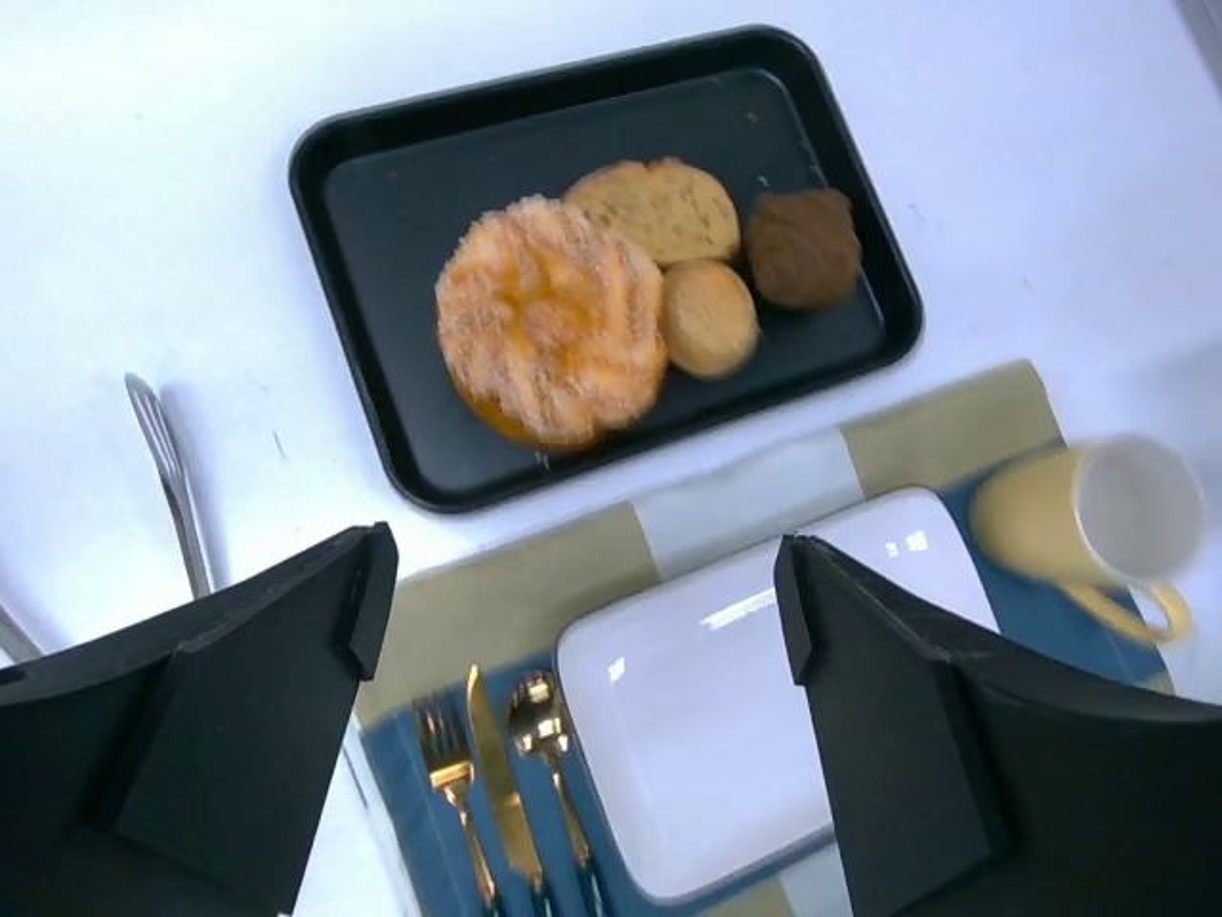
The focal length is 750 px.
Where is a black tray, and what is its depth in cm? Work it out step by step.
Position in the image: (392, 182)
Edge pixels: (342, 335), (858, 156)
Size in the image = √((858 − 342)² + (335 − 156)²) = 546 px
Physical size ≈ 34.1 cm
Depth = focal length × physical size / size in the image = 750 × 34.1 / 546 = 46.8 cm
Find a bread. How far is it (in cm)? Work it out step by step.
Position in the image: (669, 205)
Edge pixels: (604, 168), (736, 252)
Size in the image = √((736 − 604)² + (252 − 168)²) = 156 px
Physical size ≈ 9.3 cm
Depth = focal length × physical size / size in the image = 750 × 9.3 / 156 = 44.7 cm
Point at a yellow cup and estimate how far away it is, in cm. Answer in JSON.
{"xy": [1028, 516], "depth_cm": 41.4}
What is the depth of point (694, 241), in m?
0.448
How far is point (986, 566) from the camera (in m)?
0.467
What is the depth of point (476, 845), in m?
0.387
